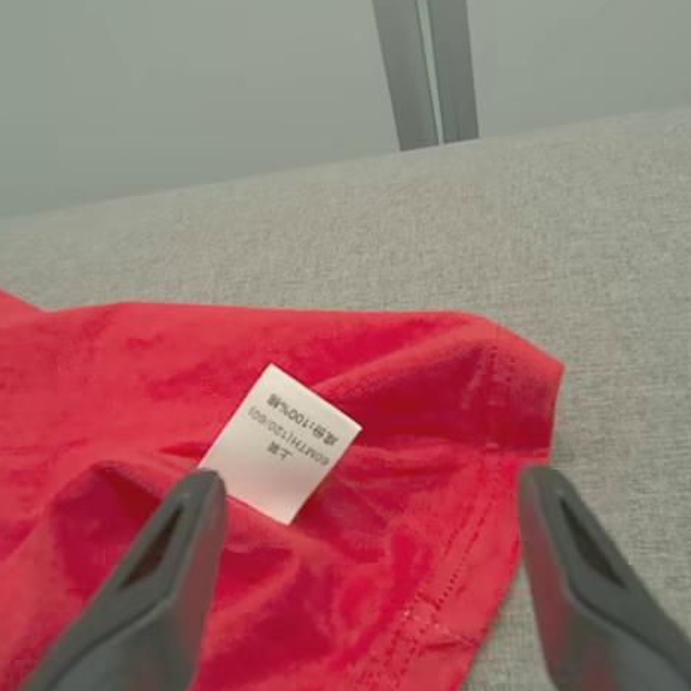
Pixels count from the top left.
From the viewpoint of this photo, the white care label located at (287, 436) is 16.8 cm away.
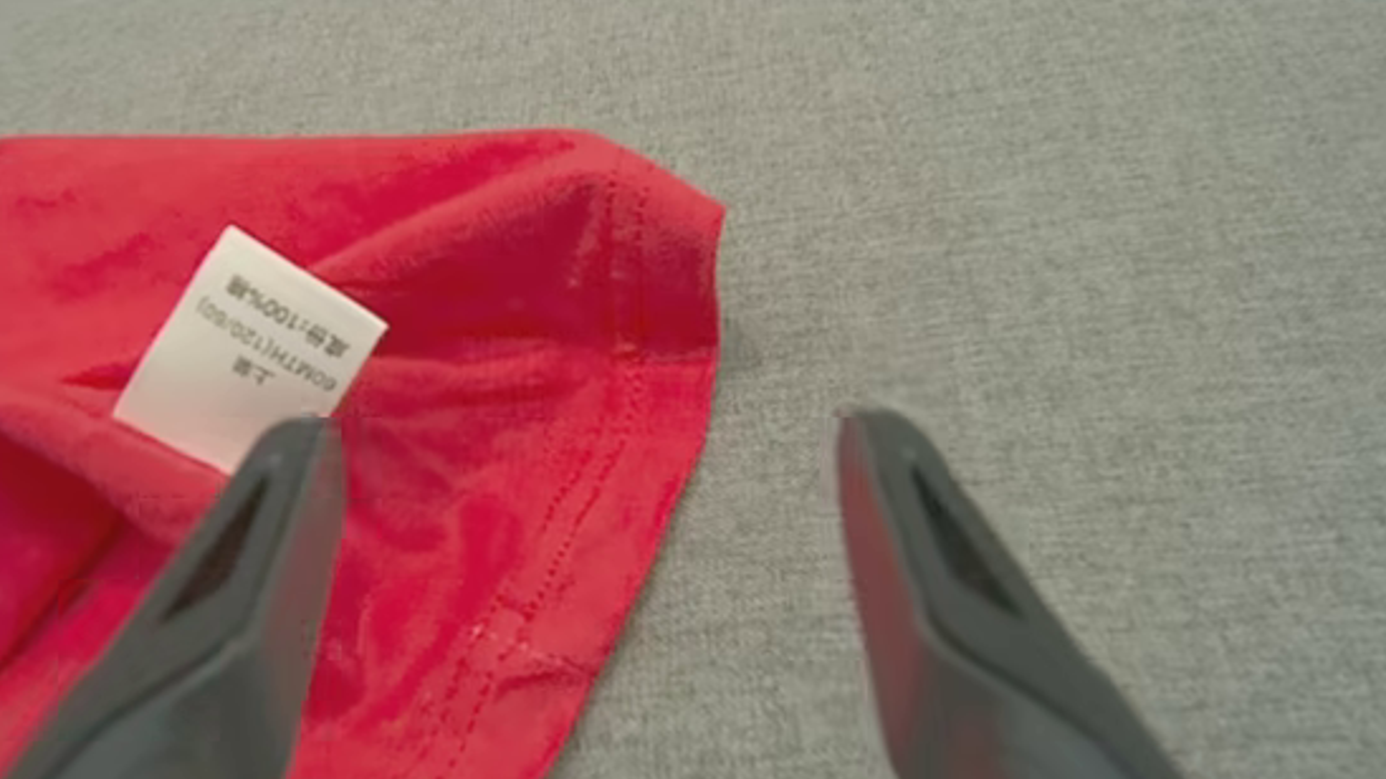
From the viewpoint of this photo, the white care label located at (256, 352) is 17.1 cm away.
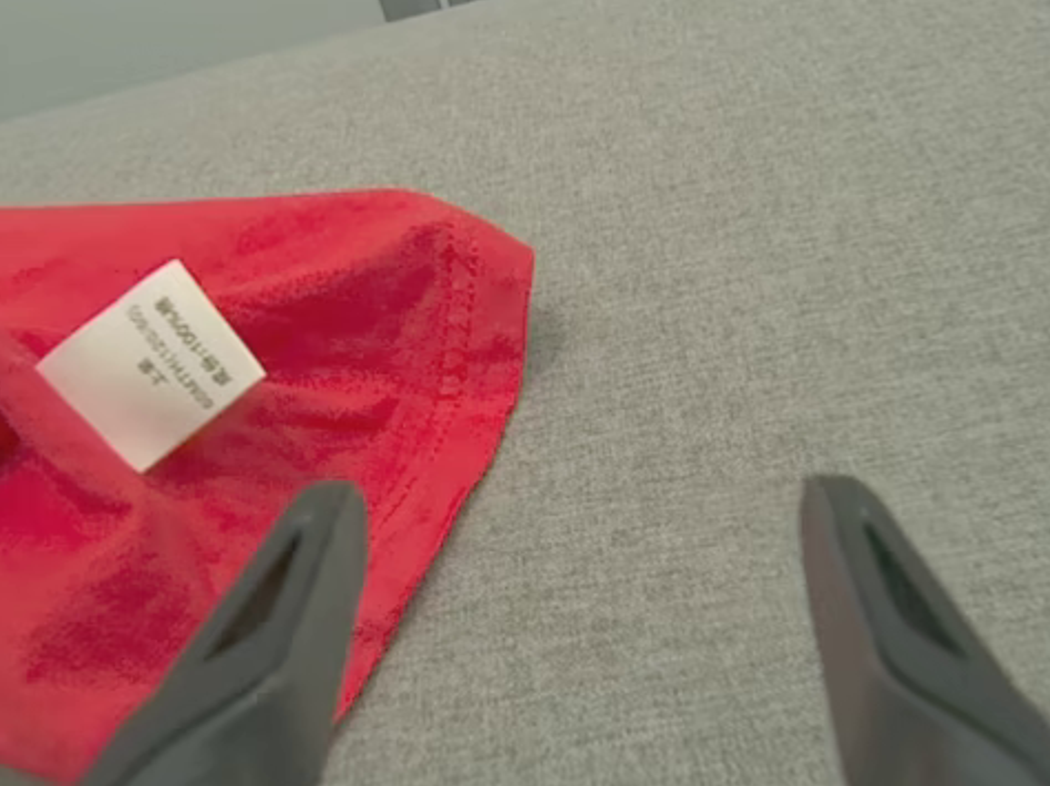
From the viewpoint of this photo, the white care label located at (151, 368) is 18.8 cm away.
